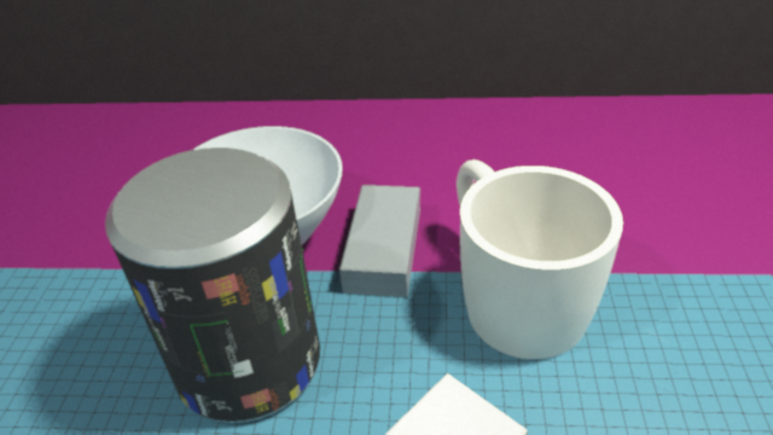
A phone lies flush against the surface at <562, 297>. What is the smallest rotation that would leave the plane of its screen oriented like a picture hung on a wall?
2 deg
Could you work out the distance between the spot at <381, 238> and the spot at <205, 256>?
5.7 in
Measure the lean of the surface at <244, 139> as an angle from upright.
17 deg
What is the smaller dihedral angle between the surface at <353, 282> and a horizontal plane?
90 deg
